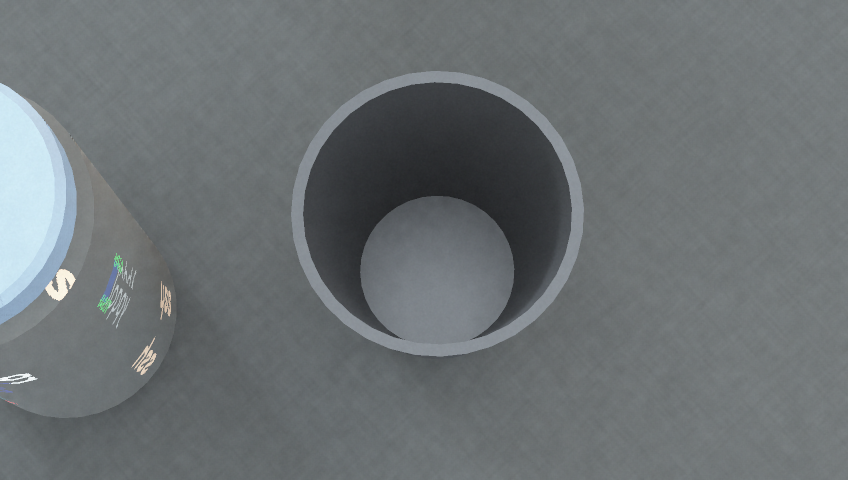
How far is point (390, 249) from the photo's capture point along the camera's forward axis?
0.515m

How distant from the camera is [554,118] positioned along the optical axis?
0.528 meters

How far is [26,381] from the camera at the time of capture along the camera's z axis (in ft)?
1.408

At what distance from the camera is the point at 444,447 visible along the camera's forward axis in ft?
1.665

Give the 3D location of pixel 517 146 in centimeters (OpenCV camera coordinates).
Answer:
(2.5, -2.5, 46.2)

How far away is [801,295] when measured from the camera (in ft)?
1.693

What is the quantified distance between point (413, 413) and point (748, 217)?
115 millimetres

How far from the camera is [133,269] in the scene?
17.23 inches

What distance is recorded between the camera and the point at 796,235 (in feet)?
1.705

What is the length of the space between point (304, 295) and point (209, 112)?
0.063 metres

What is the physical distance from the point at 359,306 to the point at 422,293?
0.034 m

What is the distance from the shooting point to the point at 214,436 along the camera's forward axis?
508 mm

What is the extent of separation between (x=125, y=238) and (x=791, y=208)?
0.205 metres

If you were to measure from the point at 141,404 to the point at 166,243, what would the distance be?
4.8cm

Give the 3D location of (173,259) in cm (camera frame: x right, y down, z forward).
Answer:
(-7.4, 0.6, 51.9)

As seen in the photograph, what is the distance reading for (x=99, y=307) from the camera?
1.358 ft

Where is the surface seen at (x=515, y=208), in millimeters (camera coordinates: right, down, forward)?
(26, -9, 494)

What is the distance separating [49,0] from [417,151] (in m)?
0.133
